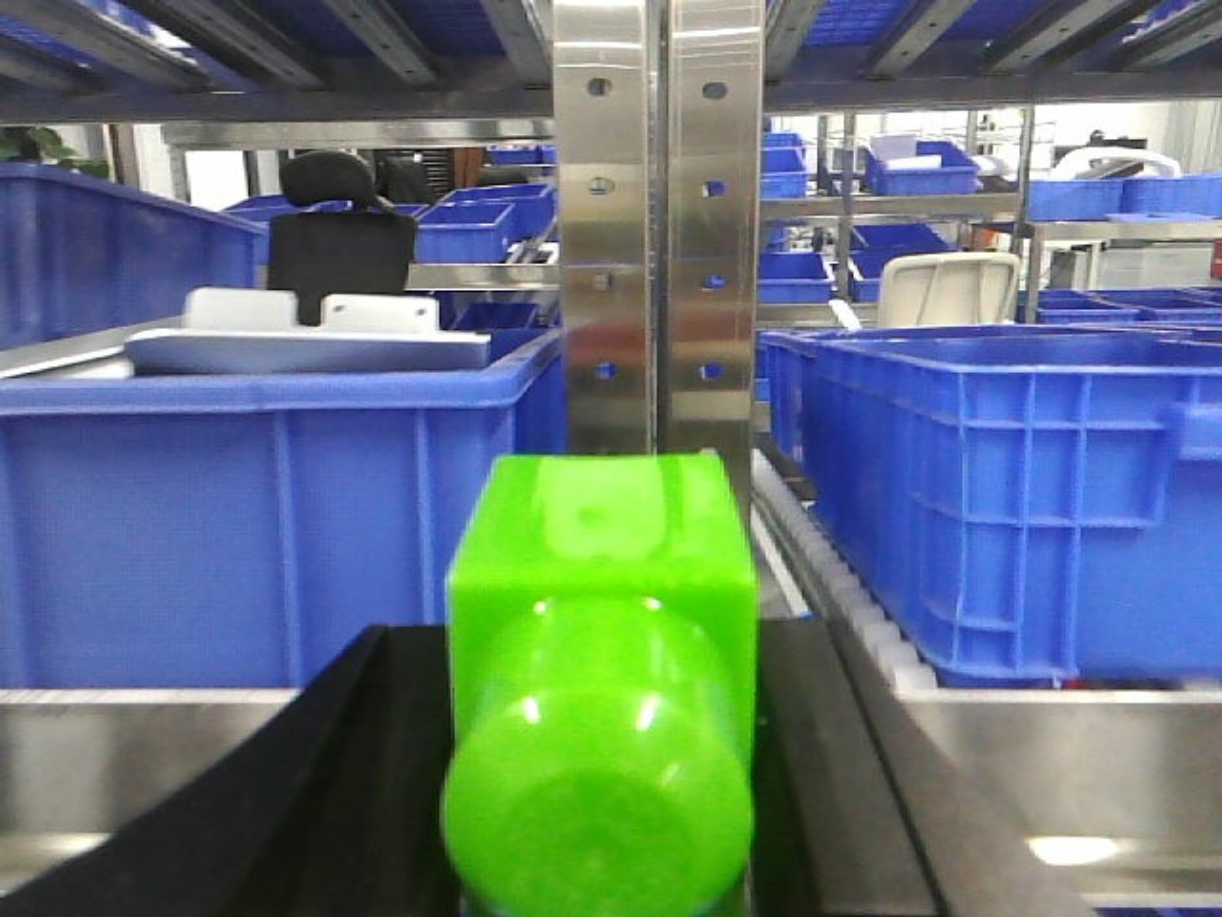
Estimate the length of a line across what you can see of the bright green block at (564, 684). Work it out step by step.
Physical size: about 2.9 cm
Opposite edges: (451, 684), (755, 684)
Size in the image = 755 - 451 = 304 px
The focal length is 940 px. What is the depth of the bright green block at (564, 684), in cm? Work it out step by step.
Depth = focal length * physical size / size in the image = 940 * 2.9 / 304 = 9.0 cm
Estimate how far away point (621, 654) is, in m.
0.082
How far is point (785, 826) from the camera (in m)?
0.081
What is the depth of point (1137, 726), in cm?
43.2
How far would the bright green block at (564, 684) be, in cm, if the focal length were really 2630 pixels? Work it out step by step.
Depth = focal length * physical size / size in the image = 2630 * 2.9 / 304 = 25.1 cm
